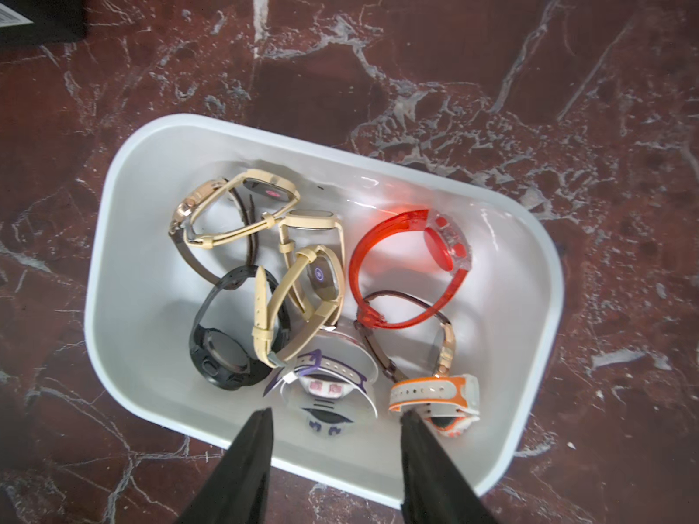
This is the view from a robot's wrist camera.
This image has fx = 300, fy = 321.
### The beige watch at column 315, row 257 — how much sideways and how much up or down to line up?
Just 0.012 meters left and 0.004 meters up.

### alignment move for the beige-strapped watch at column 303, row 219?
0.019 meters left and 0.028 meters up.

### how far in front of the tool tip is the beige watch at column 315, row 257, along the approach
0.106 meters from the fingertips.

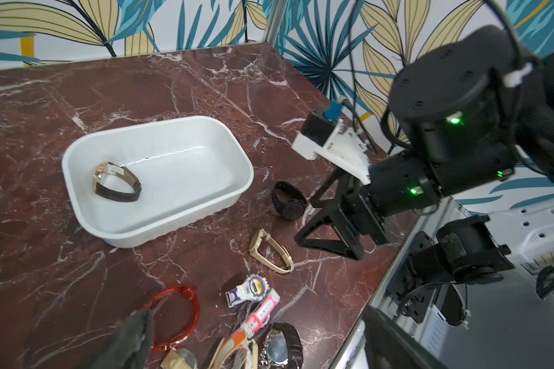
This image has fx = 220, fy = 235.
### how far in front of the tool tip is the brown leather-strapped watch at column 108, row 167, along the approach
0.259 meters from the fingertips.

